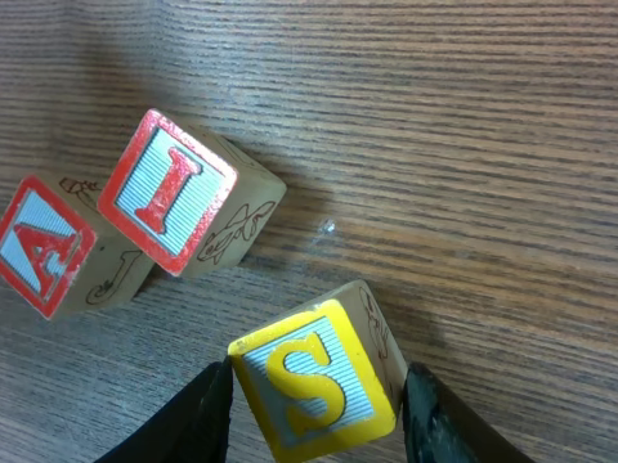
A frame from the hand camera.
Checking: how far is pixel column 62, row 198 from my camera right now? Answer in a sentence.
The depth of pixel column 62, row 198 is 10.9 centimetres.

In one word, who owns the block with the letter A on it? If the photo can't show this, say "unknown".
Unknown

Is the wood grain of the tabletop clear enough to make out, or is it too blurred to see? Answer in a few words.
Clear enough to make out

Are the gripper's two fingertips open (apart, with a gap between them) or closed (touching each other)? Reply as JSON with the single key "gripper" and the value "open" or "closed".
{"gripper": "open"}

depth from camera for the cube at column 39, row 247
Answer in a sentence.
The cube at column 39, row 247 has a depth from the camera of 11.1 centimetres.

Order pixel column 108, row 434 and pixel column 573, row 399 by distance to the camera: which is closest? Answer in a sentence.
Pixel column 108, row 434 and pixel column 573, row 399 differ in depth, and the closer of them is pixel column 573, row 399.

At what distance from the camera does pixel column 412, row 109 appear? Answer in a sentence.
The camera sees pixel column 412, row 109 at a depth of 10.9 centimetres.

